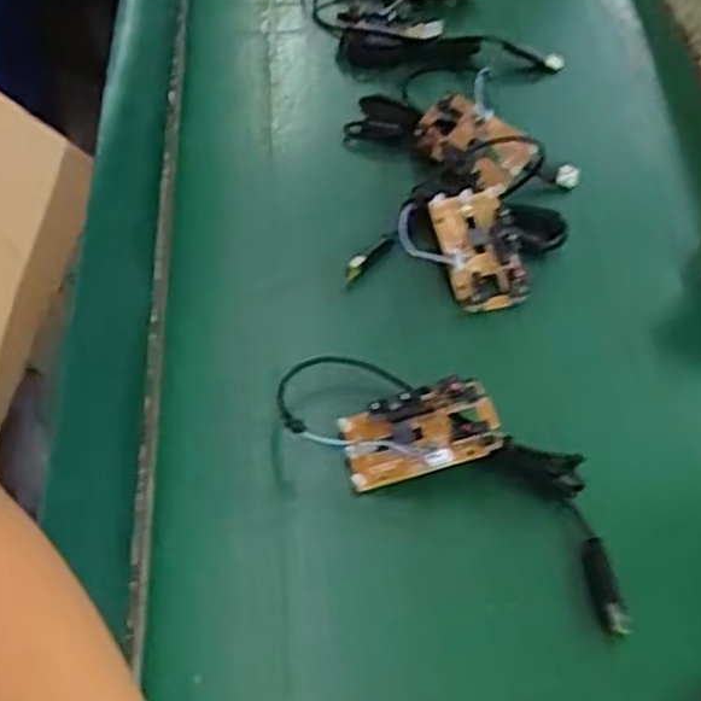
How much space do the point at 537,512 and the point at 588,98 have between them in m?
0.39

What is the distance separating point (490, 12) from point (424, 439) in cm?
45.2

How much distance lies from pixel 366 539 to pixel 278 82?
1.269 ft

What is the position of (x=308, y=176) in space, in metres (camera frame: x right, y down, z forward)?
(-0.034, -0.128, 0.627)

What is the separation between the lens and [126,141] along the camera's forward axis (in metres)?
0.59

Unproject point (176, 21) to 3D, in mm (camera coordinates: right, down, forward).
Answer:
(-150, -280, 710)

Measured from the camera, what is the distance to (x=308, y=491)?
1.485 ft

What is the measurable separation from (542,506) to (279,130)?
346 millimetres

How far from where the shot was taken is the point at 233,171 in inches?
24.67

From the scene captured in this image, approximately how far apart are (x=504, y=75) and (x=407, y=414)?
36.4cm

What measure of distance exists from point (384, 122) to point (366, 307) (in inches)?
6.45

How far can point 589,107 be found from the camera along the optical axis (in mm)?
702

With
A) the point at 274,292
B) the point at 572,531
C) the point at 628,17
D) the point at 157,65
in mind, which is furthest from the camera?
the point at 628,17

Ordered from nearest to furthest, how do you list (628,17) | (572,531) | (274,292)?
(572,531) < (274,292) < (628,17)

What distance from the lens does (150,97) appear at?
634 mm

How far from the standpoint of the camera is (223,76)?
0.67m

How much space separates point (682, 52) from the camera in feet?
2.45

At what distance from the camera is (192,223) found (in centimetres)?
61.3

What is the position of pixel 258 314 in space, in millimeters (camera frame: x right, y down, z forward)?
(-64, -24, 568)

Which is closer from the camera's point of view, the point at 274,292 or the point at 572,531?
the point at 572,531

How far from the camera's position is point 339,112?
0.65m
